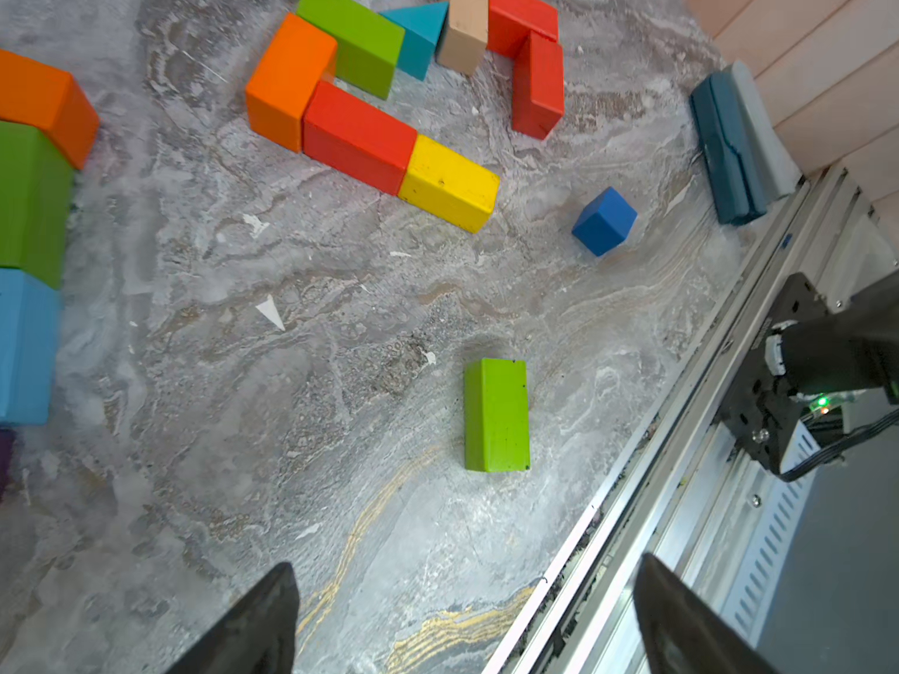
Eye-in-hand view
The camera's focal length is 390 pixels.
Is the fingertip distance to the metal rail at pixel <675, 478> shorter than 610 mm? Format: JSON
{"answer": true}
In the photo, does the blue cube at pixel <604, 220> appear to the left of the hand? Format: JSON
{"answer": false}
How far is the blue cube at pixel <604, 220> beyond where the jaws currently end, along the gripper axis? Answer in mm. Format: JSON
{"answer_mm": 232}
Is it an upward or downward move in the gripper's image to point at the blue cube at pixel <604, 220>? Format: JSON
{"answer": "up"}
